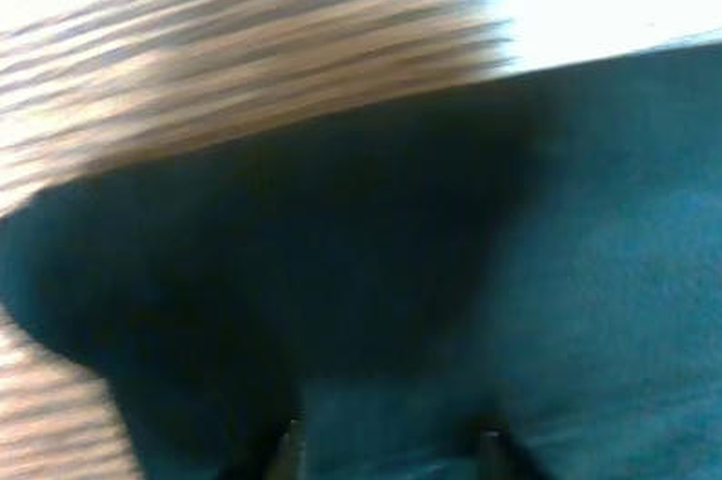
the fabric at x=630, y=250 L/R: Right.
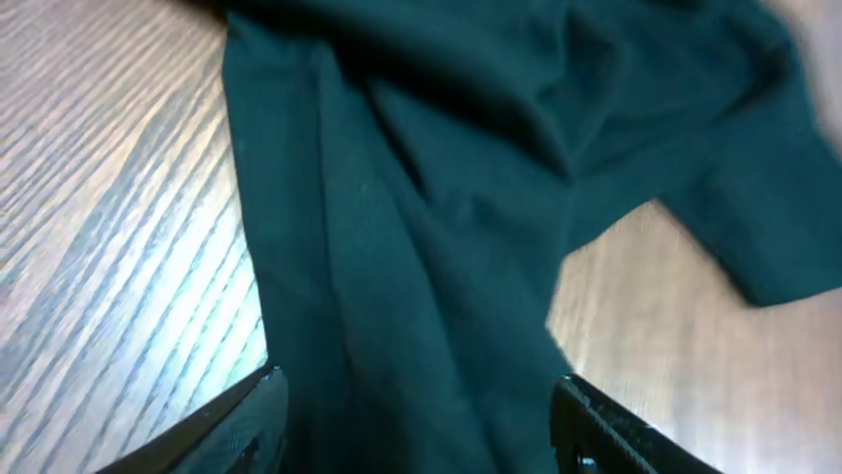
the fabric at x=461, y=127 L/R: Right.
